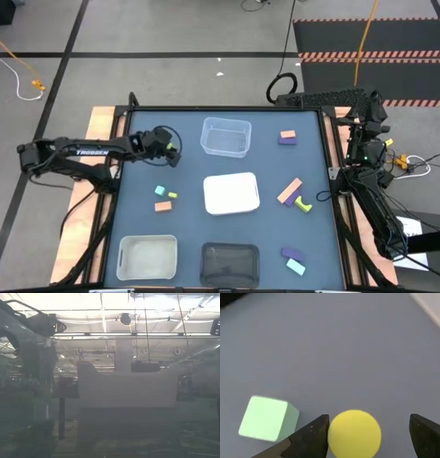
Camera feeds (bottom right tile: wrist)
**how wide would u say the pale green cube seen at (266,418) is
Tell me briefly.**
Approximately 1.5 inches.

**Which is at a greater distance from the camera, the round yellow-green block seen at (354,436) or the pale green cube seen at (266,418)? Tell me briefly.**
The farther one is the pale green cube.

